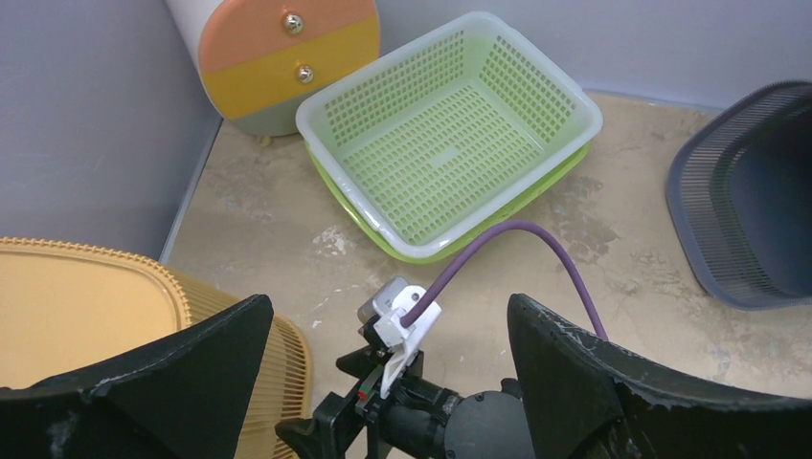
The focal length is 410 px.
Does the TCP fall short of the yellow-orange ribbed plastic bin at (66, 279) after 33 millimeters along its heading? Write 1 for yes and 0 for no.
1

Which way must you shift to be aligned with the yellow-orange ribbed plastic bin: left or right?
left

